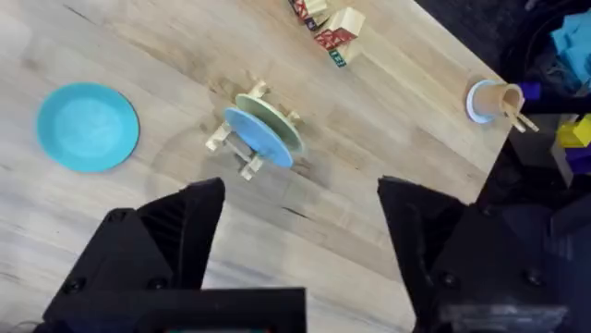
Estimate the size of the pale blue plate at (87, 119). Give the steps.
Physical span ≈ 11.5 cm
Opposite edges: (88, 82), (88, 171)
Span in the image = 171 - 82 = 89 px
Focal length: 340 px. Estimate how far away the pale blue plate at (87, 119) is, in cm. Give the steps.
Depth = focal length × physical span / span in the image = 340 × 11.5 / 89 = 43.9 cm
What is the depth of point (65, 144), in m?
0.432
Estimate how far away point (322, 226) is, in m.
0.570
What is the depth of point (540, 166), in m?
1.690
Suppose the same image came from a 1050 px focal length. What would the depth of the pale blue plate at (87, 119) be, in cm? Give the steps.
Depth = focal length × physical span / span in the image = 1050 × 11.5 / 89 = 135.7 cm
